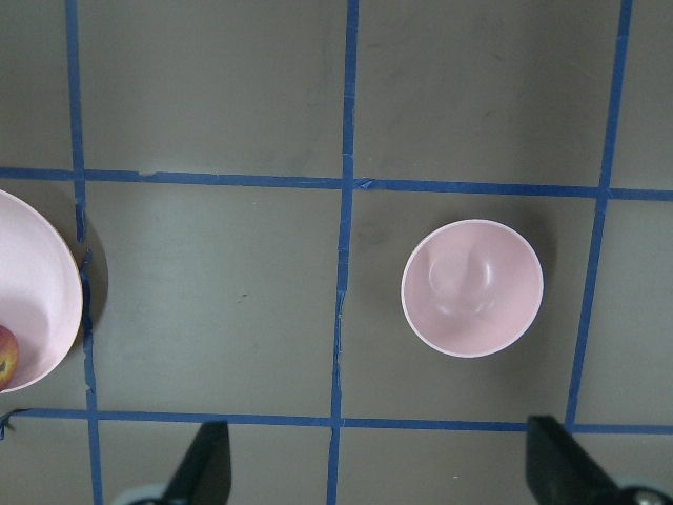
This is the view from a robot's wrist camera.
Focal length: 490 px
Q: find the forward offset of the bowl @ (473,283) from the fingertips along the approach axis
A: 30.4 centimetres
Q: How much more forward travel do the fingers need to be level with the apple?
A: 27.4 centimetres
Q: Need the left-right offset of the apple wrt the fingertips.
A: 31.5 centimetres to the left
Q: Looking at the image, how far left or right of the fingertips is the bowl @ (473,283)?
A: 11.3 centimetres to the right
